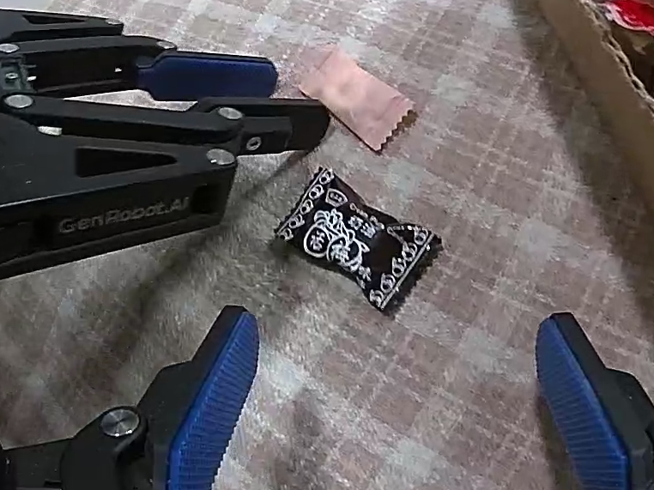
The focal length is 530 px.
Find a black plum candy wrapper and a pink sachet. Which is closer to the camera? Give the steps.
Black plum candy wrapper: at (334, 227), depth ~ 16.9 cm
Pink sachet: at (367, 104), depth ~ 19.4 cm
Comparison: 16.9 < 19.4
Answer: black plum candy wrapper
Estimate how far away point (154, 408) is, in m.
0.080
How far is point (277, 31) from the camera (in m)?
0.223
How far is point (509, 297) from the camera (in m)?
0.154
